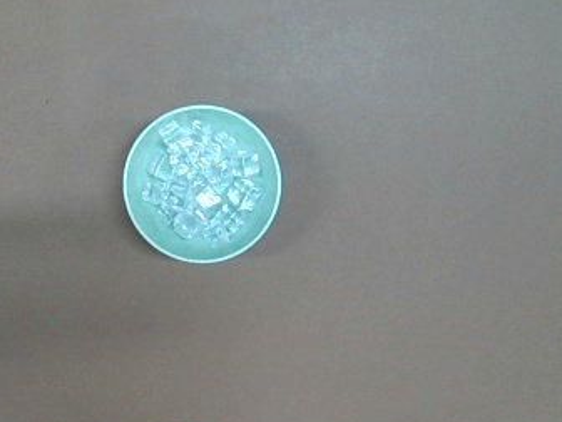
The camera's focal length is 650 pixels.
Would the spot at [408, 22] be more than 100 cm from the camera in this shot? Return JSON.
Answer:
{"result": false}
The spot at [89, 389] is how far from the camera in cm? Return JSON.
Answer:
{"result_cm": 61.6}
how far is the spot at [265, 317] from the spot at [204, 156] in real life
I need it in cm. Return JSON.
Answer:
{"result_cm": 16.8}
